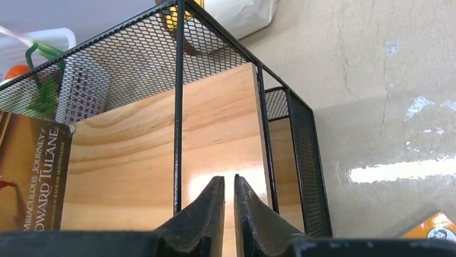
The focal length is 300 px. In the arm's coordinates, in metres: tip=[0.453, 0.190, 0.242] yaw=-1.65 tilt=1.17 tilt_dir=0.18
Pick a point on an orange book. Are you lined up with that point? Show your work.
Orange book: at (438, 226)
Where the gripper would land if lowered straight down: (321, 198)
Gap right in the image: about 0.099 m
Gap up in the image: about -0.027 m
Image right, in the arm's axes = (cos(yaw), sin(yaw)) = (cos(-1.65), sin(-1.65)) = (-0.079, -0.997)
Image up, in the arm's axes = (-sin(yaw), cos(yaw)) = (0.997, -0.079)
Move = gap right * image right + gap up * image up = 0.099 * (-0.079, -0.997) + (-0.027) * (0.997, -0.079) = (-0.035, -0.097) m
Target = tip + move = (0.453, 0.190) + (-0.035, -0.097) = (0.418, 0.093) m
Distance to move = sqrt((-0.035)^2 + (-0.097)^2) = 0.103 m
Lined up (within 0.02 m)? 0.103 >= 0.02, so no
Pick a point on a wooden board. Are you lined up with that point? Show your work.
Wooden board: at (120, 179)
Where the gripper would land if lowered straight down: (321, 198)
Gap right in the image: about -0.141 m
Gap up in the image: about 0.014 m
Image right, in the arm's axes = (cos(yaw), sin(yaw)) = (cos(-1.65), sin(-1.65)) = (-0.079, -0.997)
Image up, in the arm's axes = (-sin(yaw), cos(yaw)) = (0.997, -0.079)
Move = gap right * image right + gap up * image up = -0.141 * (-0.079, -0.997) + 0.014 * (0.997, -0.079) = (0.025, 0.139) m
Target = tip + move = (0.453, 0.190) + (0.025, 0.139) = (0.478, 0.329) m
Distance to move = sqrt(0.025^2 + 0.139^2) = 0.141 m
Lined up (within 0.02 m)? 0.141 >= 0.02, so no
